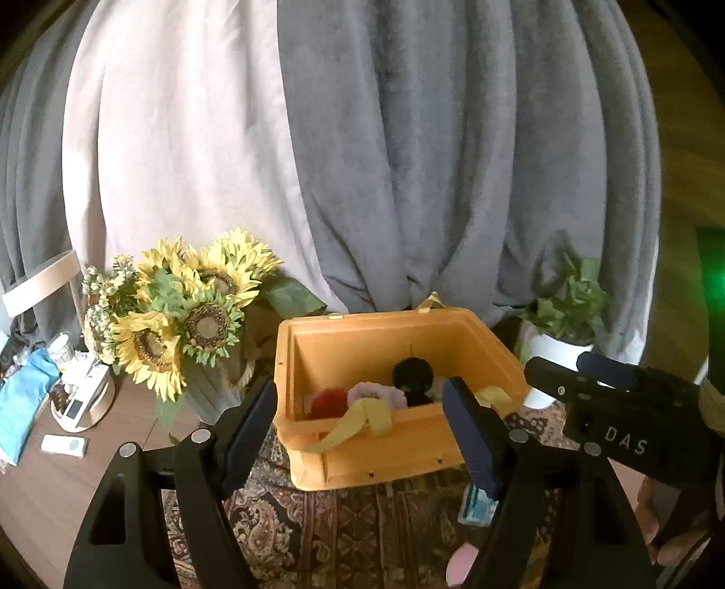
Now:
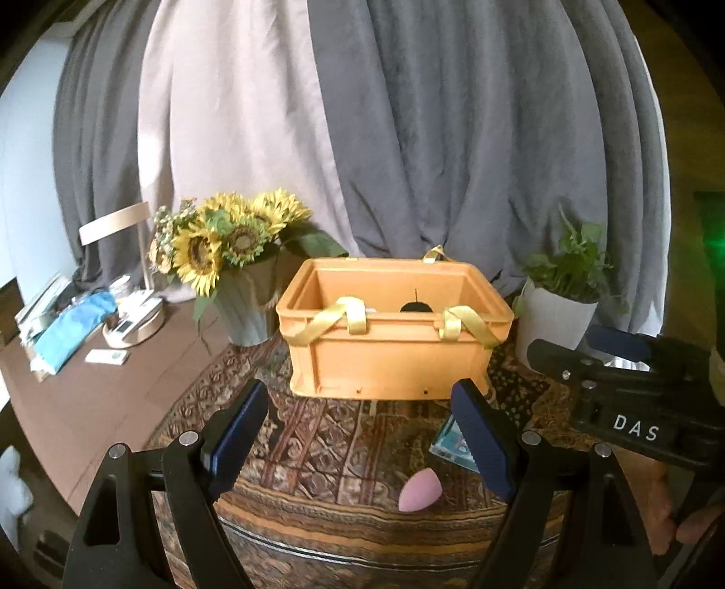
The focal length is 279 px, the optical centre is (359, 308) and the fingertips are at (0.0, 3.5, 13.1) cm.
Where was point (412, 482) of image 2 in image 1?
[453, 559]
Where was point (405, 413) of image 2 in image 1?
[423, 487]
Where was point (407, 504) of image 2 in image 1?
[453, 579]
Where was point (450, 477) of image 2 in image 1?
[482, 540]
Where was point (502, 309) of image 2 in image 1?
[518, 371]
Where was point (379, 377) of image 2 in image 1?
[393, 459]
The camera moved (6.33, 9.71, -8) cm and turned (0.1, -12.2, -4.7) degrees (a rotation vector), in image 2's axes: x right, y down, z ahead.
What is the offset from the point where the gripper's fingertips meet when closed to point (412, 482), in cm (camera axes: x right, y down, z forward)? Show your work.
Same point in image 1: (453, 559)
Lens distortion: too large to triangulate
Depth ≈ 24.1 cm
Right of the camera ≈ 5.3 cm
Down from the camera ≈ 17.7 cm
From the fingertips = (right, down, depth) − fingertips = (5.3, 17.7, 24.1) − (0.0, 3.5, 13.1) = (5.3, 14.2, 11.0) cm
Would the fingertips close on that exact spot? no
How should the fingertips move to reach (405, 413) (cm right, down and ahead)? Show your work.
Same point in image 1: (423, 487)
Lens distortion: too large to triangulate
Depth ≈ 36.1 cm
Right of the camera ≈ 6.3 cm
Down from the camera ≈ 14.4 cm
From the fingertips = (right, down, depth) − fingertips = (6.3, 14.4, 36.1) − (0.0, 3.5, 13.1) = (6.3, 10.9, 23.0) cm
Would the fingertips close on that exact spot? no
